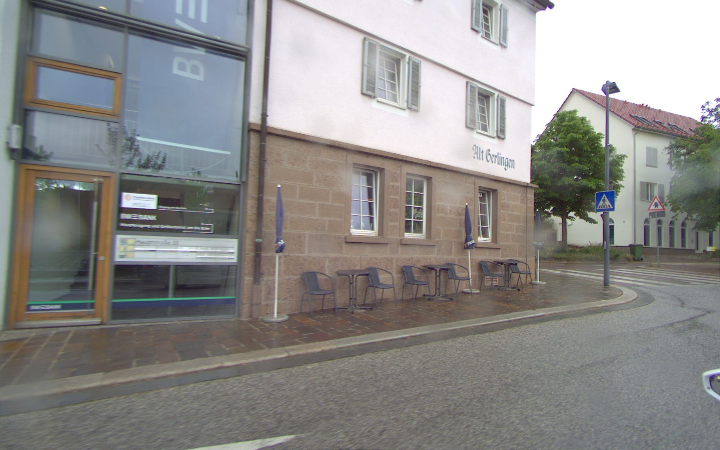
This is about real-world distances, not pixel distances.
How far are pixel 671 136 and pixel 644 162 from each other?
4563 millimetres

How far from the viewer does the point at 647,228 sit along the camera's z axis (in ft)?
107

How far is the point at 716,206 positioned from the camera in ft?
54.4

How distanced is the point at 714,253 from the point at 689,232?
37.4 ft

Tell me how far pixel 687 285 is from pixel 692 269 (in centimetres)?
687

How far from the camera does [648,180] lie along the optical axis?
33061 mm

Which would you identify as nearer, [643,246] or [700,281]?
[700,281]

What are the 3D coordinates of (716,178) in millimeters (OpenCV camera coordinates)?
(16103, -2139, 16806)

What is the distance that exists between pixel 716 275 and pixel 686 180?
605 cm

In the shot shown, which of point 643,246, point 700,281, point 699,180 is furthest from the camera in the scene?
point 643,246

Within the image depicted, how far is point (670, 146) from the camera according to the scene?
92.0 ft

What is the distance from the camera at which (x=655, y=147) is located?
33.3 m

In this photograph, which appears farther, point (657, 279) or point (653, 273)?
point (653, 273)

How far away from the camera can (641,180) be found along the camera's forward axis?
32.3 metres

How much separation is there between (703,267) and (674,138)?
17.0 m

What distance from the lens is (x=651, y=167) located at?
108ft

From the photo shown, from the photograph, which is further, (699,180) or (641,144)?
(641,144)

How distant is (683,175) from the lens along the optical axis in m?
17.4

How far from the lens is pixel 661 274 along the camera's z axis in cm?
1381

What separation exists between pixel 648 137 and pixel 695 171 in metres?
19.6

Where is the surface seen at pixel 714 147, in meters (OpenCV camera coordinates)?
(14.98, -3.30, 15.71)

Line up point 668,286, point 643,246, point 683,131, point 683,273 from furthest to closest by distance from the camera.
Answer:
point 683,131 > point 643,246 > point 683,273 > point 668,286

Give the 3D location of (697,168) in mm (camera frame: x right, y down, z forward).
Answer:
(14475, -2479, 15967)
